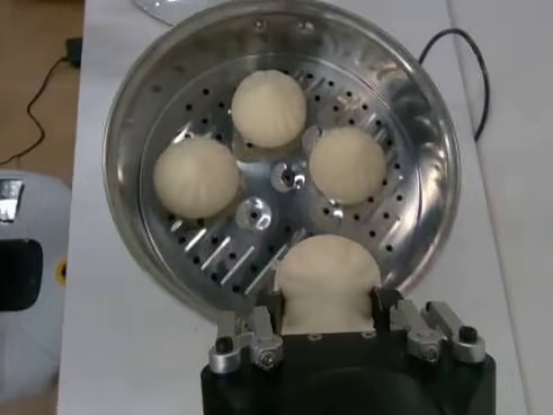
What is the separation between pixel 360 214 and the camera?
0.356m

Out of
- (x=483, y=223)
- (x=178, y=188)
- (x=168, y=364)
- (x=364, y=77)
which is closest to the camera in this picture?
(x=178, y=188)

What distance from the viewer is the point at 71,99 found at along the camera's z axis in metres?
1.349

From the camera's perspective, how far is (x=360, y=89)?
1.263 feet

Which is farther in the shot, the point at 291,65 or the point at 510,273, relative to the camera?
the point at 510,273

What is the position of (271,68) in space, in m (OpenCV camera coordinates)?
(-0.004, -0.147, 0.397)

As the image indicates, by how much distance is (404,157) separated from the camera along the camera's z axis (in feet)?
1.195

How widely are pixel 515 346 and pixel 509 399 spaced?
7.1 centimetres

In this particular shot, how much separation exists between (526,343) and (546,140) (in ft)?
1.083

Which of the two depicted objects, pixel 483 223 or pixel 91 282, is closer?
pixel 91 282

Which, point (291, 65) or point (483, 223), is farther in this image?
point (483, 223)

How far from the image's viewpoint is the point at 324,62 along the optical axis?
0.390 m

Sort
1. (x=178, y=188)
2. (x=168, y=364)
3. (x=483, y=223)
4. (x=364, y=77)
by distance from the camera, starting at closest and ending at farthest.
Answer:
1. (x=178, y=188)
2. (x=364, y=77)
3. (x=168, y=364)
4. (x=483, y=223)

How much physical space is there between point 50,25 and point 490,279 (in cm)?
164.3

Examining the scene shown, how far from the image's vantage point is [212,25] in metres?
0.352

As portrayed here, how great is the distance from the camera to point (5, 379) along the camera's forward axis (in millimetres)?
893

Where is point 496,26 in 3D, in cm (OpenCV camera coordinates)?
(39.0, -32.1, 62.7)

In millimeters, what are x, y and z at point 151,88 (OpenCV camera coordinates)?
(-111, -106, 344)

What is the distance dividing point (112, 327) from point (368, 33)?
0.441m

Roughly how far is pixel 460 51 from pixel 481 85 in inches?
2.61

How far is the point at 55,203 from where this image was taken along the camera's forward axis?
1022 millimetres

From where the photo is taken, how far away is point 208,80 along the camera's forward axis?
15.37 inches

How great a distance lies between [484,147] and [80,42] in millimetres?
1395
